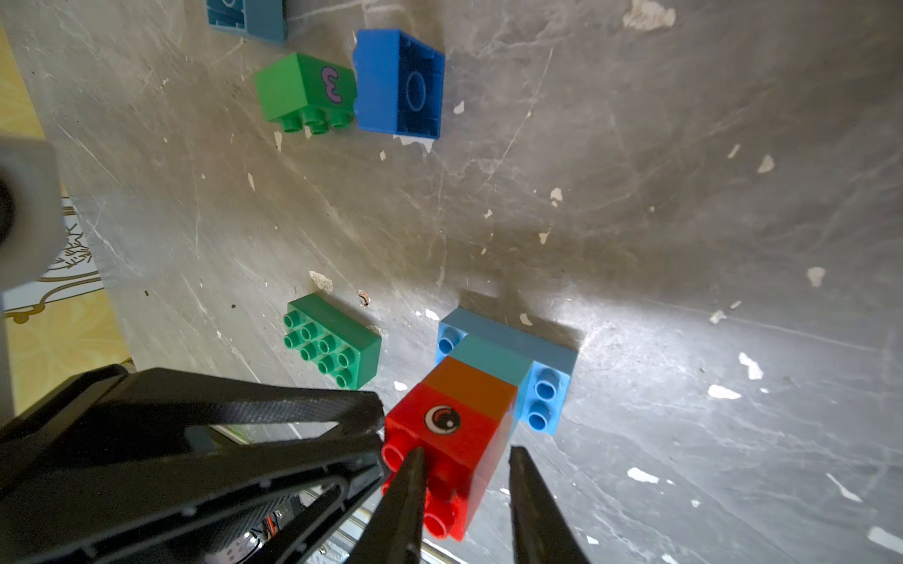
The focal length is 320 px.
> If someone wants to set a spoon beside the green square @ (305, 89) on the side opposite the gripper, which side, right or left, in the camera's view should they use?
left
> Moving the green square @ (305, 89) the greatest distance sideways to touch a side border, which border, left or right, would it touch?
right
